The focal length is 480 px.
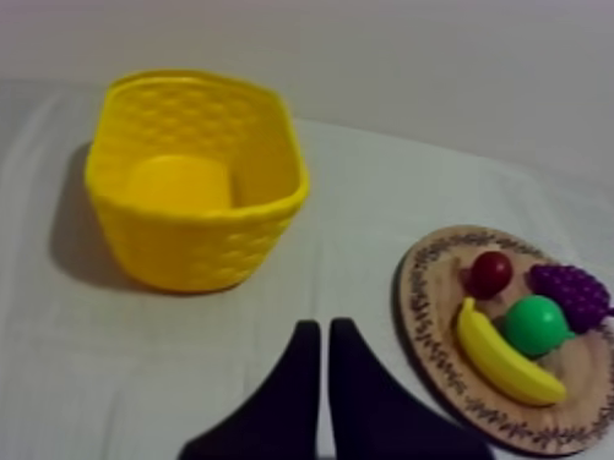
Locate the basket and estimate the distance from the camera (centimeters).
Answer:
(197, 251), 37.7 centimeters

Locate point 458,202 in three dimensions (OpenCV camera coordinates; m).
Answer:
(0.228, -0.042, 0.686)

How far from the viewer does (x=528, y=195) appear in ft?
2.527

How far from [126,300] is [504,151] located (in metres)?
0.702

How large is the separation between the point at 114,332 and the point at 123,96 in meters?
0.245

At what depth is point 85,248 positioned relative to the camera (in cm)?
43.8

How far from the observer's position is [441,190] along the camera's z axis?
69.7cm

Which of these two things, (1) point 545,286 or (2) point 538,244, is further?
(2) point 538,244

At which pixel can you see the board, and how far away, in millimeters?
(588, 362), 500 millimeters

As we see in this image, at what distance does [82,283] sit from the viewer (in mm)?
409

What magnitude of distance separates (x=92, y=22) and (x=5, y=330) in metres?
0.450

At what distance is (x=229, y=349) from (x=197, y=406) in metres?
0.066

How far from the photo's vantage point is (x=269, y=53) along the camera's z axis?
657 mm

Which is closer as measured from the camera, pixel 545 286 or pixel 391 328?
pixel 391 328

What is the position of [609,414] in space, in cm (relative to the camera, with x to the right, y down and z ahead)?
(34.8, 21.3, 43.4)

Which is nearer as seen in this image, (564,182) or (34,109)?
(34,109)

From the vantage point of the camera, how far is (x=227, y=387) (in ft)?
1.238

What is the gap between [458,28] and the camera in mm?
654

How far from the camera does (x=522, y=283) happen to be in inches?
22.74

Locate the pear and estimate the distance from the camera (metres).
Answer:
[537, 326], 0.455 metres
